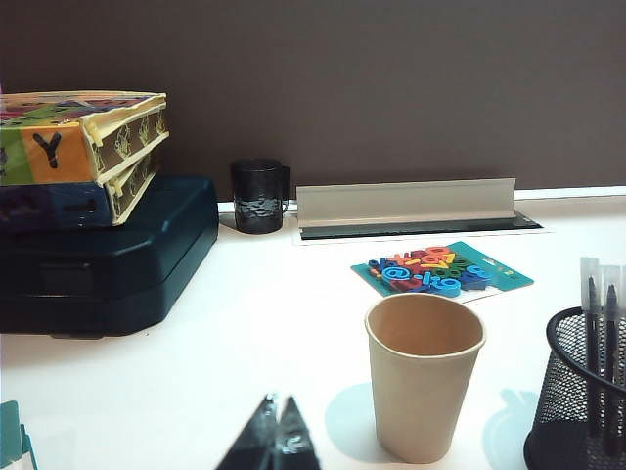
How far must I push the gripper forward so the fingertips line up with the pen container @ (577, 433)? Reply in plain English. Answer: Roughly 102 millimetres.
How far must I push the gripper forward so the fingertips line up with the paper cup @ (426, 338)? Reply in plain English. Answer: Roughly 182 millimetres.
Say the move that gets the fingers lined up with the pen container @ (577, 433). Reply in plain English. Answer: Slide 152 millimetres right and 139 millimetres down.
For alignment with the paper cup, what lateral step should the arm take? Reply in plain English. Answer: Should be 84 millimetres right.
